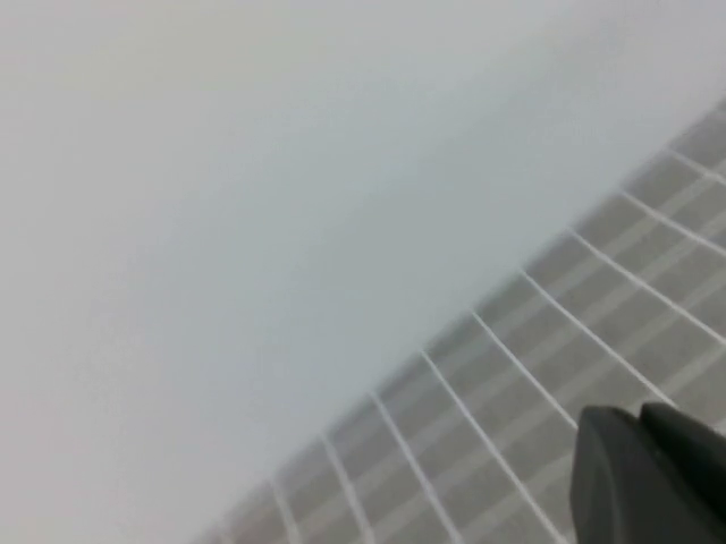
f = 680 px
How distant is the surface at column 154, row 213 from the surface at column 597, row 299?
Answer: 27.6cm
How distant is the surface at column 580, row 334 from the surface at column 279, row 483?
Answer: 23.6cm
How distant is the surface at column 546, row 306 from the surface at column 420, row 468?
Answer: 13.6cm
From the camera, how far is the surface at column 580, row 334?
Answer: 42.9cm
